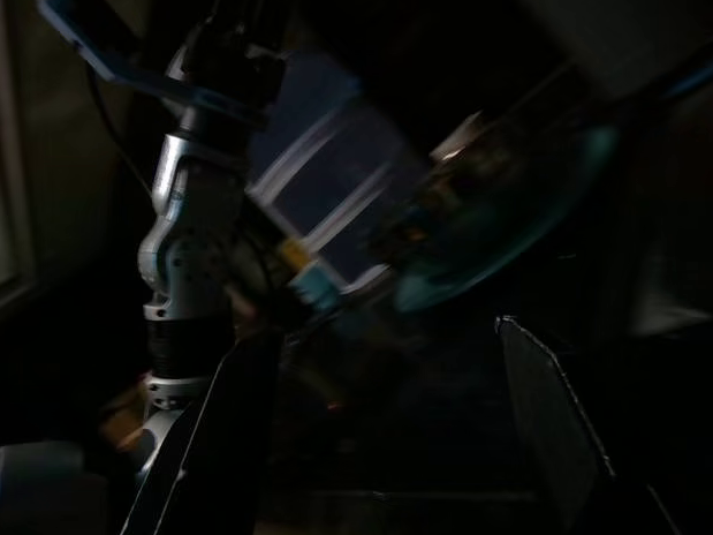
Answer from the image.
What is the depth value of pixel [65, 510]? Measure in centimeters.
27.6 centimeters

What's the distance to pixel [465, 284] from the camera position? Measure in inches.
15.0 inches

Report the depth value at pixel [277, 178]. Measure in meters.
0.743 meters

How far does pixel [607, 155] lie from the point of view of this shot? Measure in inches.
15.7 inches

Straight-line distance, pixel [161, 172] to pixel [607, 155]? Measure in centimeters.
35.4 centimeters

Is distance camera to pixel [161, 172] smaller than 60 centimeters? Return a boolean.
true

